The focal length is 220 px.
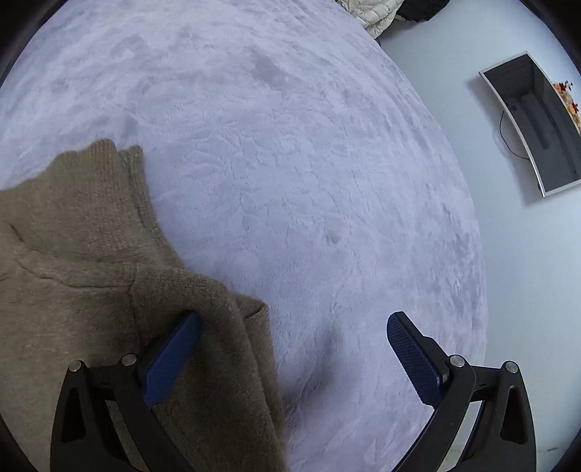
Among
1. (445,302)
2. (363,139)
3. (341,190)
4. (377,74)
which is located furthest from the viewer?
(377,74)

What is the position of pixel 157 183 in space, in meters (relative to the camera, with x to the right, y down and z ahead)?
(-0.085, -0.040, 0.119)

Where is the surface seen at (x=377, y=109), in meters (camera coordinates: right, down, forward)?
(0.125, -0.203, 0.265)

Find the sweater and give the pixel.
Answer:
[90, 290]

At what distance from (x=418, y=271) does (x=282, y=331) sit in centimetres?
18.2

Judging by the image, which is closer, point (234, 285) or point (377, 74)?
point (234, 285)

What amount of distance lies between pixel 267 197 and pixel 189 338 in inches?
4.09

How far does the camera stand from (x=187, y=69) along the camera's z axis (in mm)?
135

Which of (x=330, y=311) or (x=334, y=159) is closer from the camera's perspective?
(x=330, y=311)

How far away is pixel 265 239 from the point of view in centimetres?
14.8

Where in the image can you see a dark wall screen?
[533,119]

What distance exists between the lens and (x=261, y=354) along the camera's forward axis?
12.4 cm

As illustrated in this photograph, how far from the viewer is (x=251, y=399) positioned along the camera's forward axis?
11.4 centimetres

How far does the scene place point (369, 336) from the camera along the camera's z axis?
6.88 inches

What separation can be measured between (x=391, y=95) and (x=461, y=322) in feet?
1.378

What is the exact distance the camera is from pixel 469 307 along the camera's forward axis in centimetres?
30.0

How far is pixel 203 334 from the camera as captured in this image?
0.114 meters

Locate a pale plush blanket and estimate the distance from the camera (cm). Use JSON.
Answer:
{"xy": [297, 188], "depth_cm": 16.7}

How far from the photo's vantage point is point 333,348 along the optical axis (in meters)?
0.154

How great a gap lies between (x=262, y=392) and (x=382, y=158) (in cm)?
26.4
